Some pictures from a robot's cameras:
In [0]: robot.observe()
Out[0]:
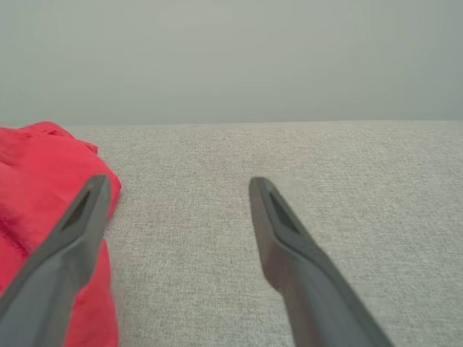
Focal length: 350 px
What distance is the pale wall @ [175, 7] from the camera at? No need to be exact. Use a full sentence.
The pale wall @ [175, 7] sits 0.53 meters from the camera.
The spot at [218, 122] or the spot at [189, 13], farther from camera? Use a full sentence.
Of the two, the spot at [218, 122] and the spot at [189, 13], the farther is the spot at [218, 122].
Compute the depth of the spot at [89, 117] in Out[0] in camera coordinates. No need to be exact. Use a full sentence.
Looking through the camera, the spot at [89, 117] in Out[0] is about 0.64 meters away.
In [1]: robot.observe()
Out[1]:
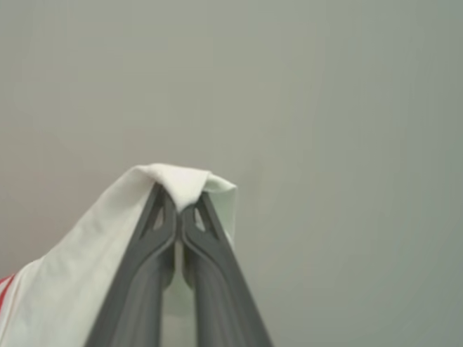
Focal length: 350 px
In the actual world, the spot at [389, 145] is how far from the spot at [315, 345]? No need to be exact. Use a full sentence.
From the spot at [389, 145] to the spot at [315, 345] it is 0.20 meters.
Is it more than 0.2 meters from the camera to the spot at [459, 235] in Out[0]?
Yes.
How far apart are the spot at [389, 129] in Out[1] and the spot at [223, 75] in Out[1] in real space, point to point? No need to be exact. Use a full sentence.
In the real scene, the spot at [389, 129] in Out[1] and the spot at [223, 75] in Out[1] are separated by 0.14 meters, point to point.
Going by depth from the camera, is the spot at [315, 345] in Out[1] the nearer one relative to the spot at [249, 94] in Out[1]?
No.
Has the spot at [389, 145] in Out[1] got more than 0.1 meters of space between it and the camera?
Yes.
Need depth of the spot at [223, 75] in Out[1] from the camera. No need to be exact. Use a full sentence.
The spot at [223, 75] in Out[1] sits 0.28 meters from the camera.
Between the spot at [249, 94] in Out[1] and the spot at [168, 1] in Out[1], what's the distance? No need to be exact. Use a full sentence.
The vector from the spot at [249, 94] in Out[1] to the spot at [168, 1] in Out[1] has a length of 0.10 meters.
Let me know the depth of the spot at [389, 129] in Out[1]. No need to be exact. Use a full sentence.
The depth of the spot at [389, 129] in Out[1] is 0.30 meters.
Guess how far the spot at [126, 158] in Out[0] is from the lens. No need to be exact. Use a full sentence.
The z-distance from the camera to the spot at [126, 158] in Out[0] is 0.32 meters.
